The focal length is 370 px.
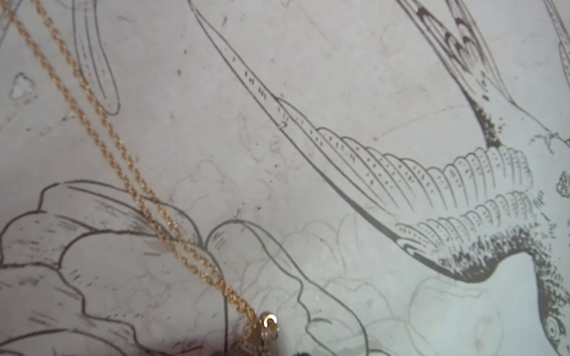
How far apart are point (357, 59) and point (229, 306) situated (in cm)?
8.1

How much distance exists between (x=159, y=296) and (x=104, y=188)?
0.031 m

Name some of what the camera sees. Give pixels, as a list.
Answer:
- gold necklace [74,93]

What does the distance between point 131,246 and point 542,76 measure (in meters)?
0.151

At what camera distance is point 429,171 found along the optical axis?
0.123 meters

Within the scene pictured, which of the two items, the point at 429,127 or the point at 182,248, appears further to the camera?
the point at 429,127

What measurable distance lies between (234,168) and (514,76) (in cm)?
10.7

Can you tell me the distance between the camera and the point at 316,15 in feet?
0.387

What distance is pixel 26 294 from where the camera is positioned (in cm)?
8.9

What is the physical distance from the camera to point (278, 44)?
11.4cm

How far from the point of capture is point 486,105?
13.2 centimetres

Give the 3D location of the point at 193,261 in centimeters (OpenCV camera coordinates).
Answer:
(-2.6, 2.1, 10.1)

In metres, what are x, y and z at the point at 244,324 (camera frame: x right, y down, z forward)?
(-0.012, 0.038, 0.103)

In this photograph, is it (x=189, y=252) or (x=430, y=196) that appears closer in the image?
(x=189, y=252)

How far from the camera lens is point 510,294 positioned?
12.7 cm

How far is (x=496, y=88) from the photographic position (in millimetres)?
134

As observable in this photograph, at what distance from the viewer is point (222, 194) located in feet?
0.344
